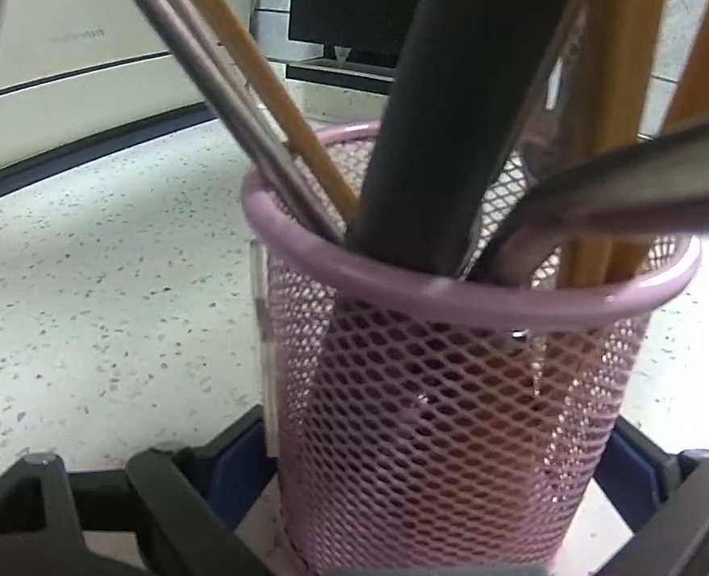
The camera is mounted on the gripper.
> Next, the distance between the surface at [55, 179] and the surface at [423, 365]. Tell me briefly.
It's about 0.318 m.
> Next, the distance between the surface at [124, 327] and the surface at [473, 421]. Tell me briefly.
It's about 0.165 m.
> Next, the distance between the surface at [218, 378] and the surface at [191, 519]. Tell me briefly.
It's about 0.118 m.
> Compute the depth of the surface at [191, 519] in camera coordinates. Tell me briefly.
About 0.075 m.
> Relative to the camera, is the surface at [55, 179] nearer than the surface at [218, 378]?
No.
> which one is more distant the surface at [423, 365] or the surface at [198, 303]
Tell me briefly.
The surface at [198, 303] sits farther back.
